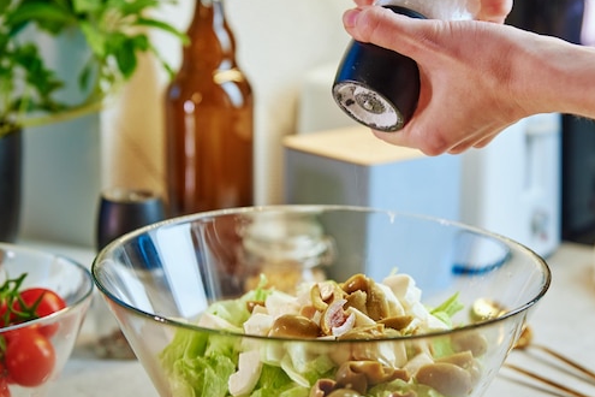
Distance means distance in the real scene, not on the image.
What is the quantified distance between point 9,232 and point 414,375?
79cm

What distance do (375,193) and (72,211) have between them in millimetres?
467

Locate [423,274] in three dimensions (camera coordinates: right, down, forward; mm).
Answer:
(129, 78, 1002)

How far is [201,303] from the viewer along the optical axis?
0.98m

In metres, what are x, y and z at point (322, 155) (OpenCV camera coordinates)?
(0.03, -0.06, 1.34)

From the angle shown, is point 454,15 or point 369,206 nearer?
point 454,15

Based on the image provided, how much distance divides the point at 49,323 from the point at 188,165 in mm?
562

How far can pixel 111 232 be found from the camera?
3.75 ft

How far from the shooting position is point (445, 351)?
0.69 meters

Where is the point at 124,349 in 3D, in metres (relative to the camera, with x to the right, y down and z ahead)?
(-0.20, 0.17, 1.12)

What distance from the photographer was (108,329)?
113 cm

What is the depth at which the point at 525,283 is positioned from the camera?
0.84m

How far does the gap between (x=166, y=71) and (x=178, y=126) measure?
78 millimetres

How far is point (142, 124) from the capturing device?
1446mm

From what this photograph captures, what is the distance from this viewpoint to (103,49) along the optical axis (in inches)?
48.1

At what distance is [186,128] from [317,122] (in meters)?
0.27

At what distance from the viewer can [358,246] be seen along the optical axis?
1.06m

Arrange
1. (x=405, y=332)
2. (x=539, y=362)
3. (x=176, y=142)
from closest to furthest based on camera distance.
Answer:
(x=405, y=332) < (x=539, y=362) < (x=176, y=142)

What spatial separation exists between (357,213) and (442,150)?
204mm

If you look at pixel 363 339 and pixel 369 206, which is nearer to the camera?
pixel 363 339

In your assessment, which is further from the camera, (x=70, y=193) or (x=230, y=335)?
(x=70, y=193)

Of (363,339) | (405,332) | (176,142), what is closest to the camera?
(363,339)

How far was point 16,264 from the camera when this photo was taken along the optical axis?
1.06m
